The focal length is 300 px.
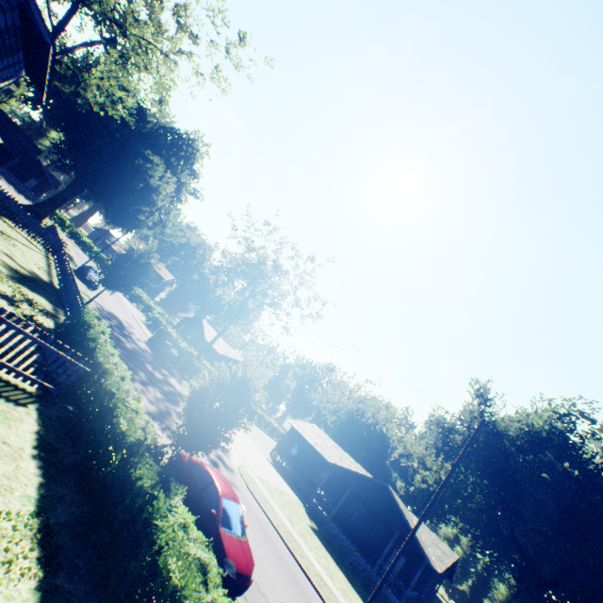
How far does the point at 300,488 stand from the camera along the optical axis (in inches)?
1366

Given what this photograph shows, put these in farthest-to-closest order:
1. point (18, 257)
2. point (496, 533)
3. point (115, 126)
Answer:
point (496, 533) → point (115, 126) → point (18, 257)

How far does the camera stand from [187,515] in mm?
6762

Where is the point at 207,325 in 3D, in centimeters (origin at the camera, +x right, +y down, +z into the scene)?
(-1739, 446, 5594)

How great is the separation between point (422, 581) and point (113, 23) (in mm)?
54090

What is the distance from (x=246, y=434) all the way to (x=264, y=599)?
88.6 feet

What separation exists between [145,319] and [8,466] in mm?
47198

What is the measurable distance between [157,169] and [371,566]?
5284cm

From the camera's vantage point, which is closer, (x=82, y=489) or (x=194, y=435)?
(x=82, y=489)

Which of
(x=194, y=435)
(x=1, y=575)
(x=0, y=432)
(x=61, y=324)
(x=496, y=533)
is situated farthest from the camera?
(x=496, y=533)

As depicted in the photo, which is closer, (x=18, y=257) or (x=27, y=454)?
(x=27, y=454)

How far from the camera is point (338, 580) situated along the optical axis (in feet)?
61.4

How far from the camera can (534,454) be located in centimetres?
4247

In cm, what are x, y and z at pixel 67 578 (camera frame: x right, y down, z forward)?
(-440, 522, 567)

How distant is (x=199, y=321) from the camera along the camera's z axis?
2232 inches

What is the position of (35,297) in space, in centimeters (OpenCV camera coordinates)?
(-1473, -23, 1669)

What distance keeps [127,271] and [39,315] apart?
989 cm

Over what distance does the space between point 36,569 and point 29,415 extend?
455 cm

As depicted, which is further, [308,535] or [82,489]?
[308,535]

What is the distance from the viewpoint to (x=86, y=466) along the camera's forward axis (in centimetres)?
797

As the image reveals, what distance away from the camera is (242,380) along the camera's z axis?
11.8 meters

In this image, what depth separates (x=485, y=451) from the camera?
46.1m

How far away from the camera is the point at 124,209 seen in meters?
48.8
